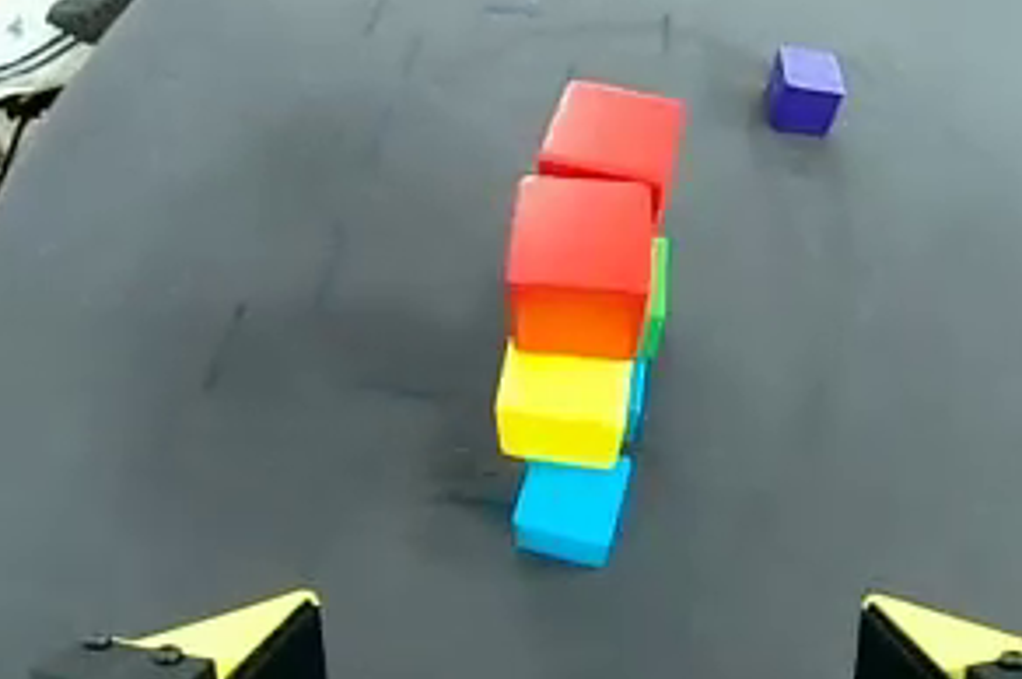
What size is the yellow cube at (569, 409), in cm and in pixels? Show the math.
True size ~ 3.0 cm
Edge pixels: (499, 399), (624, 418)
Size in the image = sqrt((624 - 499)**2 + (418 - 399)**2) = 126 px
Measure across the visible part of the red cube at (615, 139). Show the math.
True size ~ 3.2 cm
Edge pixels: (554, 114), (673, 164)
Size in the image = sqrt((673 - 554)**2 + (164 - 114)**2) = 129 px
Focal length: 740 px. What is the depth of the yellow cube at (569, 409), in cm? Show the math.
Distance from the camera = focal length * true size / size in the image = 740 * 3.0 / 126 = 17.6 cm
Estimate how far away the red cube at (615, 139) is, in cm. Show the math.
Distance from the camera = focal length * true size / size in the image = 740 * 3.2 / 129 = 18.4 cm
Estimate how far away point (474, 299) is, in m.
0.291
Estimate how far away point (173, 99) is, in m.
0.340
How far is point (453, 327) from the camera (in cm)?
28.4
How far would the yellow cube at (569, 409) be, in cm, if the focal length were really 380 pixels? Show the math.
Distance from the camera = focal length * true size / size in the image = 380 * 3.0 / 126 = 9.0 cm
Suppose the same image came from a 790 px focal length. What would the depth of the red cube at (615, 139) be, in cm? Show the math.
Distance from the camera = focal length * true size / size in the image = 790 * 3.2 / 129 = 19.6 cm
